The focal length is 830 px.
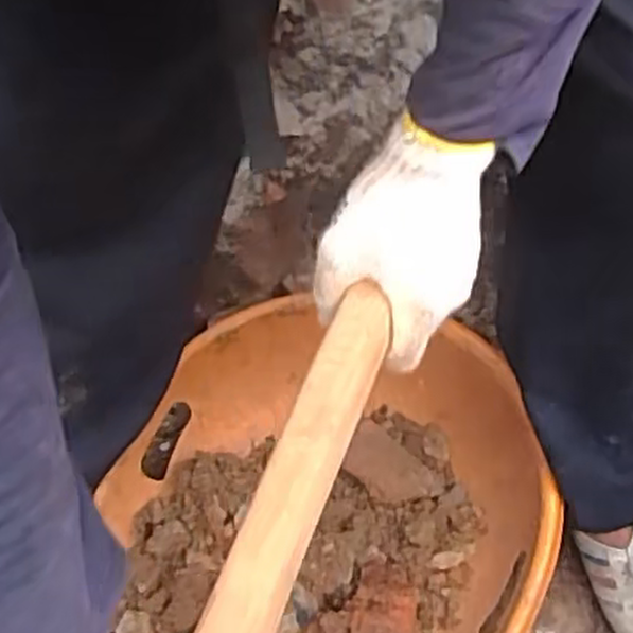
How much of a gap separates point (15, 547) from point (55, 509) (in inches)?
0.91

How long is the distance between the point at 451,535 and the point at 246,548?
17.33 inches

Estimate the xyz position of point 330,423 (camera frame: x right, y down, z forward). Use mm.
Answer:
(8, 59, 436)

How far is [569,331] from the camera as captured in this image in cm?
63.3

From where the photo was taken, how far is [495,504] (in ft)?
2.631

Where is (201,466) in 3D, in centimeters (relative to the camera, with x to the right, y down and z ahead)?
(-11.5, 15.4, 82.8)

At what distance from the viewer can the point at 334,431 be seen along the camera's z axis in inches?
17.16

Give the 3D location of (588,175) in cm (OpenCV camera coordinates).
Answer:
(17.2, -8.4, 54.1)

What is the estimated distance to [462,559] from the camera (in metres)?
0.788

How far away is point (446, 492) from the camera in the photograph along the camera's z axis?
83.4 centimetres

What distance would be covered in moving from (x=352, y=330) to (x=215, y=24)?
0.676ft

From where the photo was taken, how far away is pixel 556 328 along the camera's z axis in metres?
0.644

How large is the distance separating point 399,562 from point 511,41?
0.523 meters

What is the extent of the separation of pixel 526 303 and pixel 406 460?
0.828 feet

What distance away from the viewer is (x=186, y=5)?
0.534 metres

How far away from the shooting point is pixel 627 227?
538 millimetres

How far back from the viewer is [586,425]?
67.9cm
